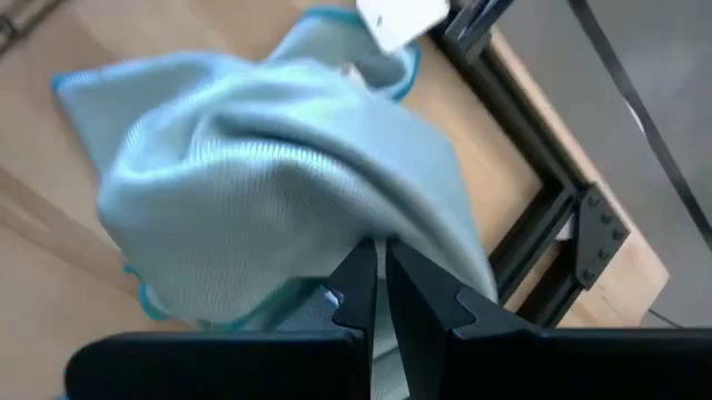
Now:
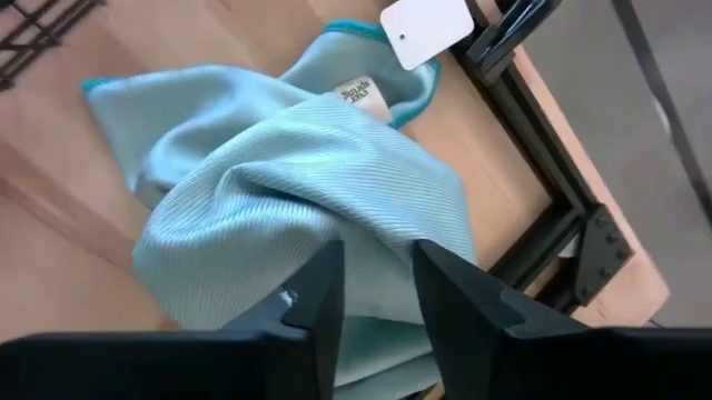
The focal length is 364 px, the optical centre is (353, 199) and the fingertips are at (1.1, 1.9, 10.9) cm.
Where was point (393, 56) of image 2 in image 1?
[371, 41]
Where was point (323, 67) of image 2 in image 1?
[303, 52]
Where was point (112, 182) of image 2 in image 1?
[90, 187]
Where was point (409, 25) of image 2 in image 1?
[387, 8]
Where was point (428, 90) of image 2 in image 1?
[410, 73]
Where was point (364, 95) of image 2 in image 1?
[346, 76]
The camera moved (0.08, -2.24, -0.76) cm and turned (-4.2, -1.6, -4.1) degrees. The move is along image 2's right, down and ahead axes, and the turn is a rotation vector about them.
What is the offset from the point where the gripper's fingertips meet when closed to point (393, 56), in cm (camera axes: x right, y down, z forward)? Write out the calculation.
Match in image 1: (371, 41)
Lens distortion: small
Corrected for the turn = (371, 41) rotated by (4.2, 1.6, 4.1) degrees = (395, 10)
Parallax in y = 10 − 56 = -46 px
Pixels from centre = 10 − 199 = -189 px
Depth = (focal length × move down − pixels from centre × move ahead) ÷ parallax = (364 × (-2.24) − (-189) × (-0.76)) ÷ (-46) = (-815.36 − 143.64) ÷ (-46) = -959 ÷ (-46) = 20.8 cm
Right of the camera = (x − centre x) × depth ÷ focal length = (393 − 353) × 20.8 ÷ 364 = 2.3 cm
Down from the camera = (y − centre y) × depth ÷ focal length = (56 − 199) × 20.8 ÷ 364 = -8.2 cm
Offset = (right, down, depth) − fingertips = (2.3, -8.2, 20.8) − (1.1, 1.9, 10.9) = (1.2, -10.1, 9.9) cm
Between the fingers? no
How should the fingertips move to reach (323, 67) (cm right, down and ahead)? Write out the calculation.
Match in image 1: (303, 52)
Lens distortion: small
Corrected for the turn = (303, 52) rotated by (4.2, 1.6, 4.1) degrees = (324, 18)
Parallax in y = 18 − 67 = -49 px
Pixels from centre = 18 − 199 = -181 px
Depth = (focal length × move down − pixels from centre × move ahead) ÷ parallax = (364 × (-2.24) − (-181) × (-0.76)) ÷ (-49) = (-815.36 − 137.56) ÷ (-49) = -952.92 ÷ (-49) = 19.4 cm
Right of the camera = (x − centre x) × depth ÷ focal length = (323 − 353) × 19.4 ÷ 364 = -1.6 cm
Down from the camera = (y − centre y) × depth ÷ focal length = (67 − 199) × 19.4 ÷ 364 = -7.0 cm
Offset = (right, down, depth) − fingertips = (-1.6, -7.0, 19.4) − (1.1, 1.9, 10.9) = (-2.7, -8.9, 8.5) cm
Between the fingers? no
